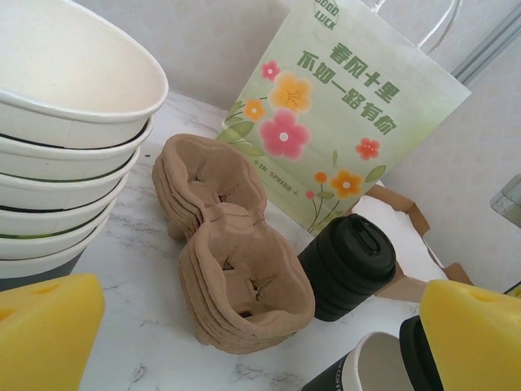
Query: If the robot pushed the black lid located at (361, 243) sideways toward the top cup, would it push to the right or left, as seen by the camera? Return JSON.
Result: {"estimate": "left"}
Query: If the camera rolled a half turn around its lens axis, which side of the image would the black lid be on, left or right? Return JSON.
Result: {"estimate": "left"}
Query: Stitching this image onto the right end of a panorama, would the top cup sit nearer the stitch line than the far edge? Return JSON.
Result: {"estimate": "yes"}
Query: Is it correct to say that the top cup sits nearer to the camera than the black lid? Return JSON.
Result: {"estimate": "yes"}
